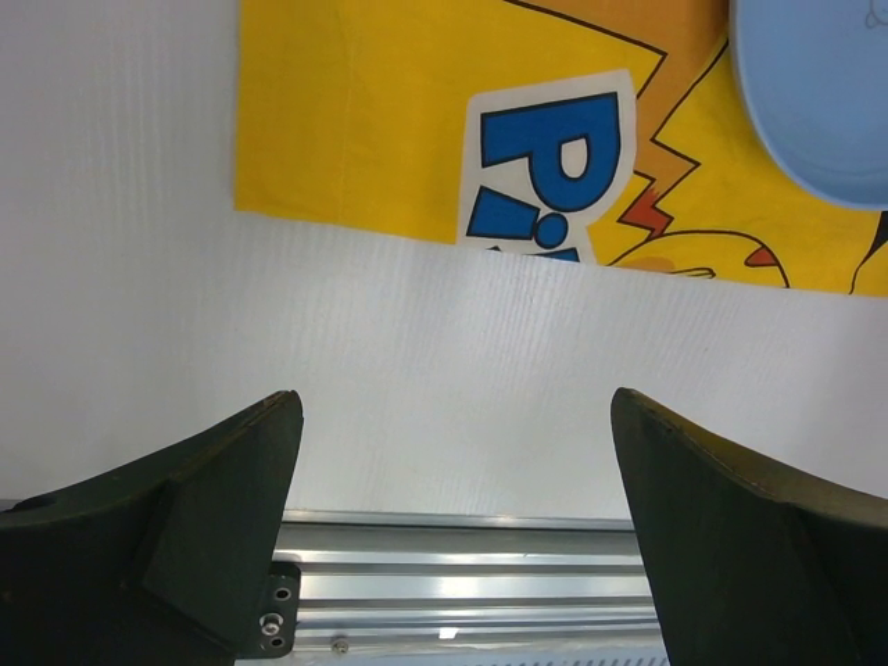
approach-axis distance from the gripper tips to the blue plate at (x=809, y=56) ... 0.175 meters.
the blue plate L/R of the jaws ... Right.
